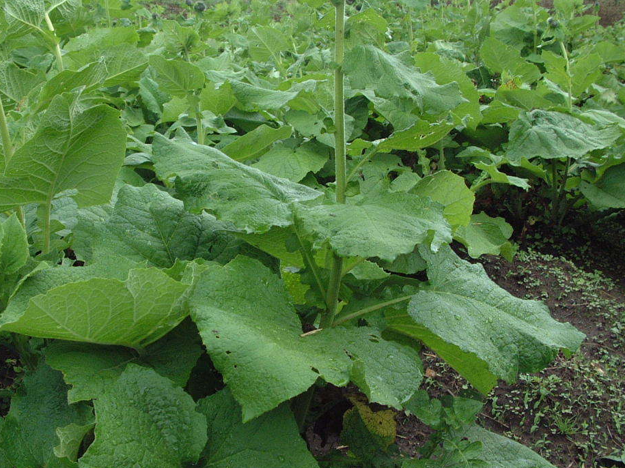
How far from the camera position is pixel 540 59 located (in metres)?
4.56

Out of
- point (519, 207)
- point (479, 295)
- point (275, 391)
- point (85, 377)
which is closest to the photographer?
point (275, 391)

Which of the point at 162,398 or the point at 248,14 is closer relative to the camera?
the point at 162,398

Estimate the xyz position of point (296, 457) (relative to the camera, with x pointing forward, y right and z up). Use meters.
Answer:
(1.05, -0.03, -0.42)

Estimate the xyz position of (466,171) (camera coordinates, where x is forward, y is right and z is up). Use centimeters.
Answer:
(338, 94, 39)

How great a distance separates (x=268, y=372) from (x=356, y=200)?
489 mm

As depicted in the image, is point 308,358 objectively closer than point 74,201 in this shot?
Yes

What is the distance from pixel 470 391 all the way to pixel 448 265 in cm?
50

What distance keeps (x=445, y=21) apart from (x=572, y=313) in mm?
4699

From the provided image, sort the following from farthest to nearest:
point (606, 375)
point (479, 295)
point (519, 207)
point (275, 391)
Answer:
point (519, 207) → point (606, 375) → point (479, 295) → point (275, 391)

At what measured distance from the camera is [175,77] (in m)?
2.12

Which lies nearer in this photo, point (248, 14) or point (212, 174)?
point (212, 174)

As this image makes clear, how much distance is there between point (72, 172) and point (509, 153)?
2.05 m

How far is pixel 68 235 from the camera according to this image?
1527 mm

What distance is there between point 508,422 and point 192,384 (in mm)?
1140

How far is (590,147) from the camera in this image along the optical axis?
8.27ft

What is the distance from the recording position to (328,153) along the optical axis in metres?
2.58

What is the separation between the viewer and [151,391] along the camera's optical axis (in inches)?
40.3

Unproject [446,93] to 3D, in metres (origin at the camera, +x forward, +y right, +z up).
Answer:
(1.33, 0.32, 0.34)

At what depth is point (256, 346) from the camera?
3.16 ft

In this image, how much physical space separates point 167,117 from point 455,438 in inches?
73.0

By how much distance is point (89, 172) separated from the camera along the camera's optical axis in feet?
4.15

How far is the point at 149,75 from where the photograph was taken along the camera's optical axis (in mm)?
2787
